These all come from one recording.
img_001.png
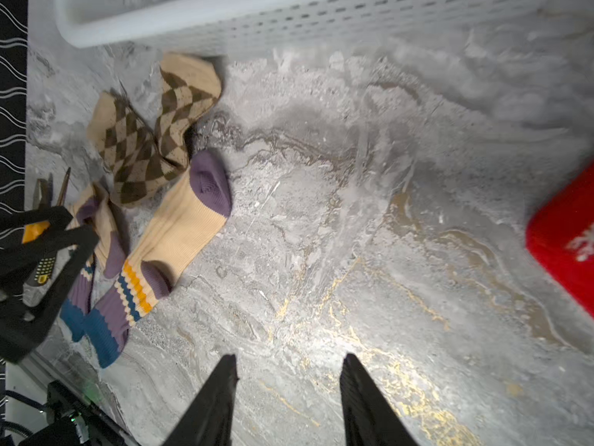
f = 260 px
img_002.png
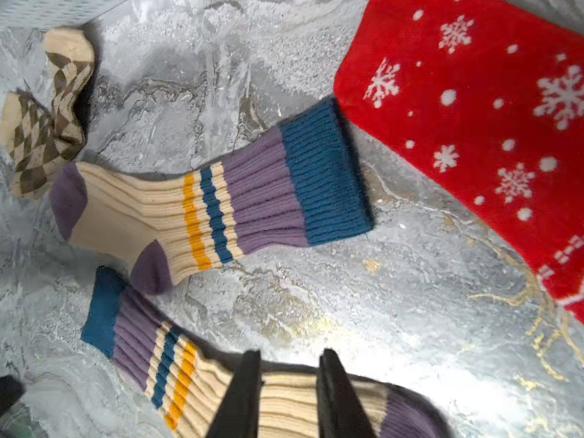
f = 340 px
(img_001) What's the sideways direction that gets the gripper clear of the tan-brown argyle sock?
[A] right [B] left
[A] right

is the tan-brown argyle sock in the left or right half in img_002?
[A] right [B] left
[B] left

